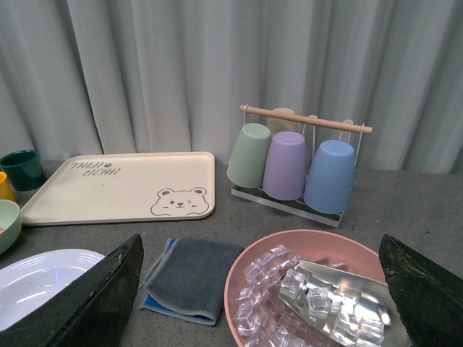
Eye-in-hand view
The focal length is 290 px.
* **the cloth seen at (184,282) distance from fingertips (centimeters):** 35
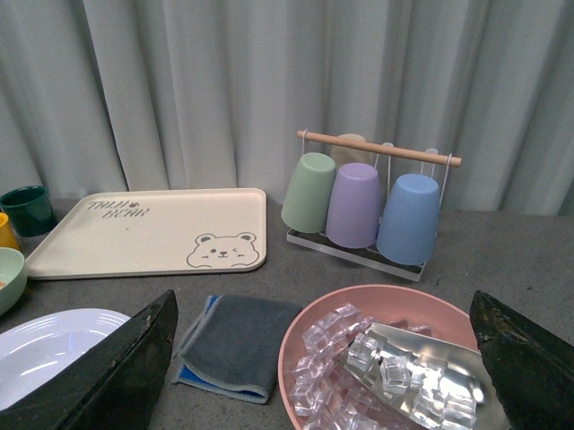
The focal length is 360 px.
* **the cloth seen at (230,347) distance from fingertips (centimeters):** 35
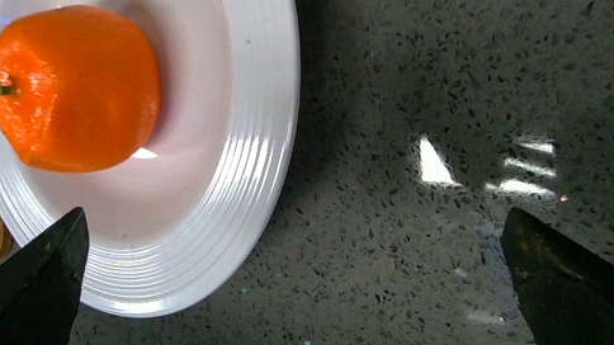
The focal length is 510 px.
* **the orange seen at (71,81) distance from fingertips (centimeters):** 12
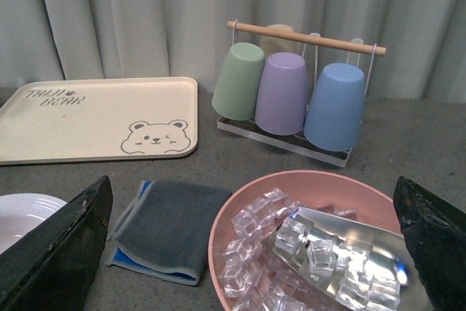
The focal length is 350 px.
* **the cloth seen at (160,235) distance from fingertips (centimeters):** 35
